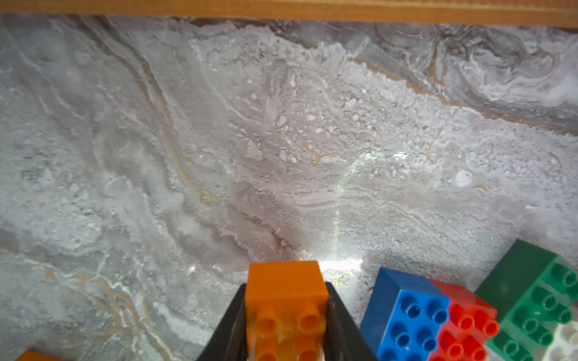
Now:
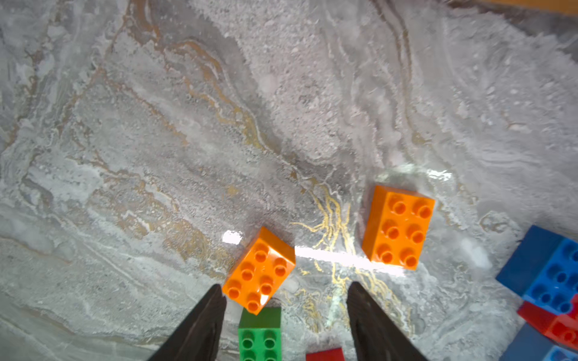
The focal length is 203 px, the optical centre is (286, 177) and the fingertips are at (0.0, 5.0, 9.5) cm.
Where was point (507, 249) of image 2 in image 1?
[361, 301]
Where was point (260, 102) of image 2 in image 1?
out of view
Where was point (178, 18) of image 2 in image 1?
out of view
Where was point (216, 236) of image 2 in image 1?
out of view
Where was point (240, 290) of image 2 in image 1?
out of view
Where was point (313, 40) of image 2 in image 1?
[15, 95]
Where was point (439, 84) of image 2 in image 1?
[214, 124]
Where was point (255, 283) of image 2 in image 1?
out of view
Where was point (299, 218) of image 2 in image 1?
[78, 327]
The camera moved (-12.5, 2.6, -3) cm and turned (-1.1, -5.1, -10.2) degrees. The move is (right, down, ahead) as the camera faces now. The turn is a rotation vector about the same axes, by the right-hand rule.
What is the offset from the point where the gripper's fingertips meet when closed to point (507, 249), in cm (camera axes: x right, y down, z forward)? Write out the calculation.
Same point in image 1: (361, 301)
Lens distortion: small
Corrected for the turn = (361, 301) rotated by (1.1, 5.1, 10.2) degrees = (357, 313)
Parallax in x = 357 - 507 = -150 px
Pixels from centre = 357 - 286 = 71 px
Depth = (focal length * move right - pixels from centre * move ahead) / parallax = (203 * (-12.5) - 71 * (-3)) / (-150) = (-2537.5 - (-213)) / (-150) = -2324.5 / (-150) = 15.5 cm
Right of the camera: about 16.9 cm
Down from the camera: about 5.2 cm
From the fingertips = (right, down, depth) - fingertips = (16.9, 5.2, 15.5) - (0.0, 5.0, 9.5) = (16.9, 0.2, 6.0) cm
If I closed now, would that point be between the fingertips? no
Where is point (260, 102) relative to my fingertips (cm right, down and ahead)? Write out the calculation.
Same point in image 1: out of view, so can't triangulate
Depth: about 13.9 cm
Right of the camera: about -1.8 cm
Down from the camera: about -4.8 cm
From the fingertips = (right, down, depth) - fingertips = (-1.8, -4.8, 13.9) - (0.0, 5.0, 9.5) = (-1.8, -9.8, 4.4) cm
If I closed now, would that point be between the fingertips? no
